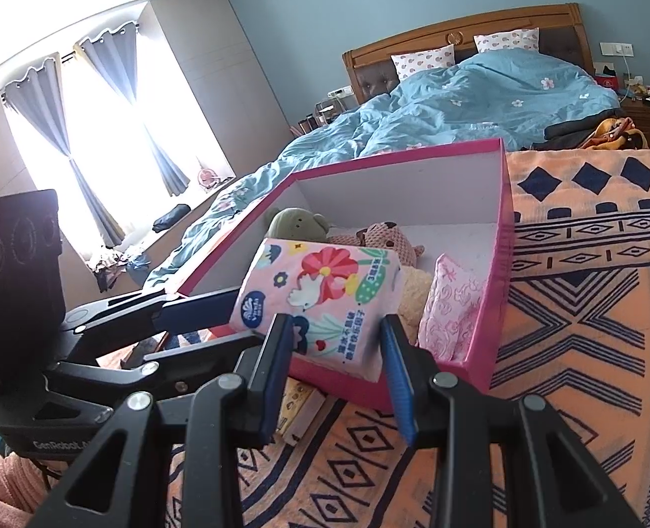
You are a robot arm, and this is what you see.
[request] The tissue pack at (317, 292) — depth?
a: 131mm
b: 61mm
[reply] a: 131mm
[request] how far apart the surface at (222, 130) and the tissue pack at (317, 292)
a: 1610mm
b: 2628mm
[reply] b: 2628mm
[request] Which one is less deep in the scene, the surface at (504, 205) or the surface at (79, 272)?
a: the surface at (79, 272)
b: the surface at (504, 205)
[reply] b: the surface at (504, 205)
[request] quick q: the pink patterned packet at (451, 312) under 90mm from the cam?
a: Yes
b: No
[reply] b: No
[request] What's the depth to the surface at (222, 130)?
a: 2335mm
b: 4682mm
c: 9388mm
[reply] a: 2335mm
